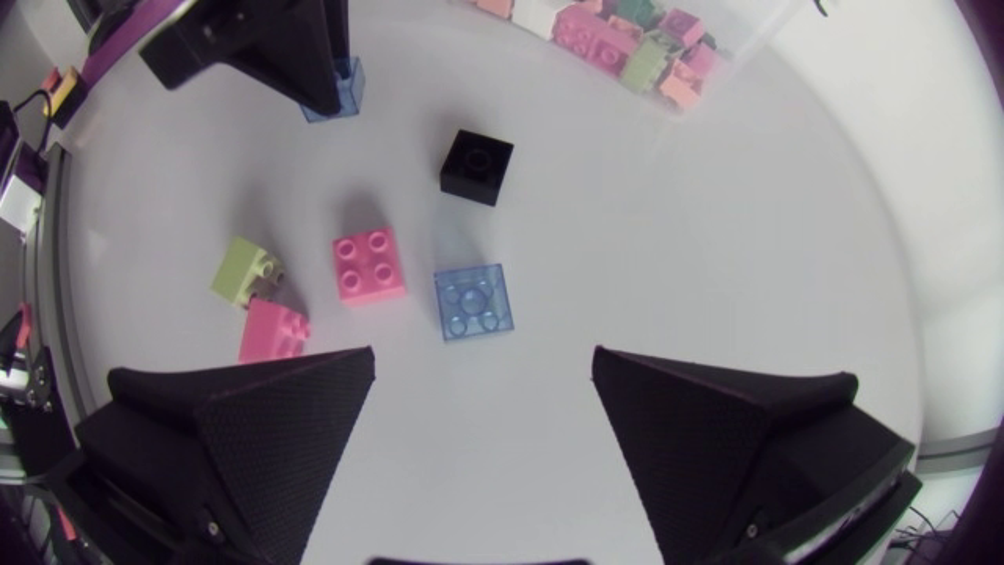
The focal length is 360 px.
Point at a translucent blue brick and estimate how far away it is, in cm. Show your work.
Pixel: (476, 314)
Edges: (440, 307), (508, 295)
Size in pixels = √((508 - 440)² + (307 - 295)²) = 69 px
Actual size ≈ 3.2 cm
Depth = focal length × actual size / size in pixels = 360 × 3.2 / 69 = 16.7 cm
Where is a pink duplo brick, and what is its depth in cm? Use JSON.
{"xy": [681, 24], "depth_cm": 16.3}
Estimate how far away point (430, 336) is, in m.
0.173
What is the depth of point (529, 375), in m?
0.172
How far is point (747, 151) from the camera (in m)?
0.244
